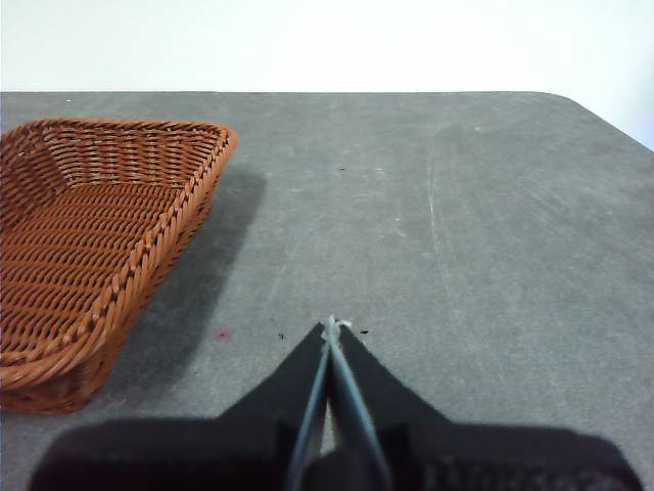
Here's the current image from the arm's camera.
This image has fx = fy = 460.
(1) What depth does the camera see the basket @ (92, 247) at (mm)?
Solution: 342 mm.
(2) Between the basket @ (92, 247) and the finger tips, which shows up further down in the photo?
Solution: The finger tips.
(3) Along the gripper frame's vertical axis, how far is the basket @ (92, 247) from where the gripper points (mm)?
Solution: 54 mm down.
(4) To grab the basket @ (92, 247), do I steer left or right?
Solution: Left.
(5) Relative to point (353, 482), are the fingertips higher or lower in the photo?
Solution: Higher.
